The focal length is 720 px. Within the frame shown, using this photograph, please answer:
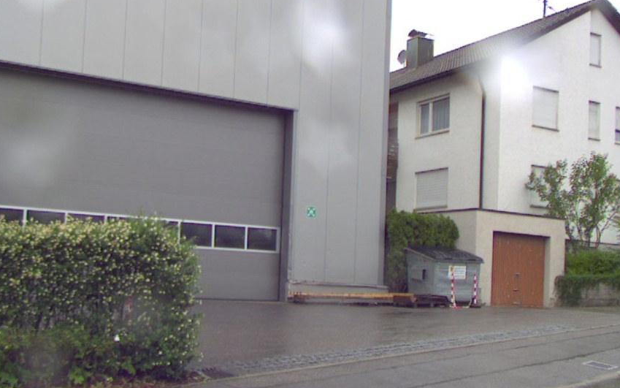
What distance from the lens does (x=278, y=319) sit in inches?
519

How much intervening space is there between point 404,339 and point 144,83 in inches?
375

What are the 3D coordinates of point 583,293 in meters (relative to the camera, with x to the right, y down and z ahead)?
(8.12, 2.91, 23.06)

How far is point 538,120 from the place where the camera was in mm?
27161

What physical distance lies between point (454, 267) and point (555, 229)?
15.9ft

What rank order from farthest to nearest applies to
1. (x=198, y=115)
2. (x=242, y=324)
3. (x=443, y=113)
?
1. (x=443, y=113)
2. (x=198, y=115)
3. (x=242, y=324)

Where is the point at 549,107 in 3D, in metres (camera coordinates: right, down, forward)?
(8.41, -2.91, 27.58)

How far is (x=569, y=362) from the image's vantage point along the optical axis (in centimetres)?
1013

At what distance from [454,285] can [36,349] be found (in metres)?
15.3

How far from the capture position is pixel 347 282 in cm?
2013

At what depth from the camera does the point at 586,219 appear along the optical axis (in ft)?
80.4

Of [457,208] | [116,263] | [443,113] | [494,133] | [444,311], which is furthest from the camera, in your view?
[443,113]

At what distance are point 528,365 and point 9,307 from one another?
641 cm

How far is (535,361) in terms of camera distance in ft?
33.0

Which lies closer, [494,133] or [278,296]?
[278,296]

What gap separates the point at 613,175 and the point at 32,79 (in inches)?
720

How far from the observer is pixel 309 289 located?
19.1 meters

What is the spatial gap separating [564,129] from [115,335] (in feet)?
78.1

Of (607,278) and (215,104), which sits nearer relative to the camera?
(215,104)

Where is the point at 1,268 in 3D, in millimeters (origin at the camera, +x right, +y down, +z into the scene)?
(-2846, 655, 6350)

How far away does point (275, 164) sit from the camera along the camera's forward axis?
19.6 m

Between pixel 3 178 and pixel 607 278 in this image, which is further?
pixel 607 278

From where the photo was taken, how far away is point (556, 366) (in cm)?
975
